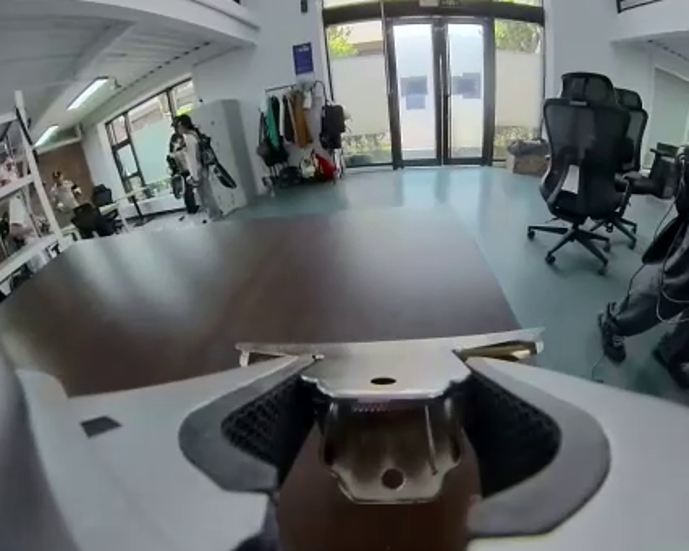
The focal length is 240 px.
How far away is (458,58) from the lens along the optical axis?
2.429 meters

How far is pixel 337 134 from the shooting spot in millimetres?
3022

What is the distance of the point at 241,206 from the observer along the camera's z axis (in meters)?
3.695

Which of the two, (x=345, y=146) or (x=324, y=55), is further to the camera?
(x=345, y=146)

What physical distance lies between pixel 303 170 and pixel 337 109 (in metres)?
0.994

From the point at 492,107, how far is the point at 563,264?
10.002 feet

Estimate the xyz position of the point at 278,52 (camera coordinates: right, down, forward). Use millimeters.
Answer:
(-1100, -3126, 2645)

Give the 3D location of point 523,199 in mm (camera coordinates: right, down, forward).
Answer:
(1887, -772, 2054)

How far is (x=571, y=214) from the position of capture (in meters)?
1.004

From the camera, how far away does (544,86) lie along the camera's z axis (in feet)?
7.290

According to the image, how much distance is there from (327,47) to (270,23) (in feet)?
3.046

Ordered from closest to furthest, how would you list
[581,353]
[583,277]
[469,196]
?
[581,353] < [583,277] < [469,196]

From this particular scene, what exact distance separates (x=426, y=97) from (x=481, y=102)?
882mm

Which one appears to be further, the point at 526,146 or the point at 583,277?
the point at 526,146

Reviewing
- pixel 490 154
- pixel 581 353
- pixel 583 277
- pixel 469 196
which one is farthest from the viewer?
pixel 490 154

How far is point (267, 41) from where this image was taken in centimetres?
256.3

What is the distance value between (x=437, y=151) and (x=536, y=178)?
159.8 cm

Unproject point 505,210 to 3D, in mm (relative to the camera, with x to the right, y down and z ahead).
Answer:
(1519, -587, 1924)

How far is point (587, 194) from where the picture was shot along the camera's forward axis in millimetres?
879

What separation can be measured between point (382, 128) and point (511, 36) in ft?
8.340

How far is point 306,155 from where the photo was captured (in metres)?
3.262

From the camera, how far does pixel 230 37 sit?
2.211 m

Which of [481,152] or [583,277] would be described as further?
[481,152]
